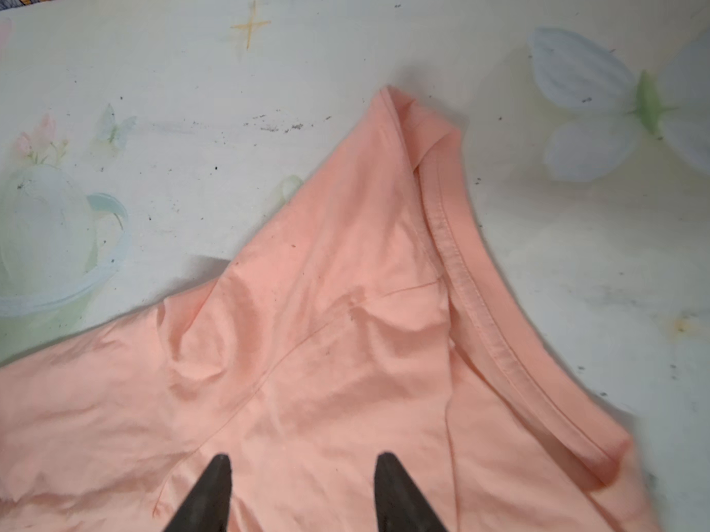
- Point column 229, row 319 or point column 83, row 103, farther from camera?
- Point column 83, row 103.
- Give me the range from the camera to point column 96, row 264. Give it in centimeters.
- 27.3 centimeters.
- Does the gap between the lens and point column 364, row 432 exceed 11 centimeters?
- Yes.
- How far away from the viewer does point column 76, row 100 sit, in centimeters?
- 29.7 centimeters.
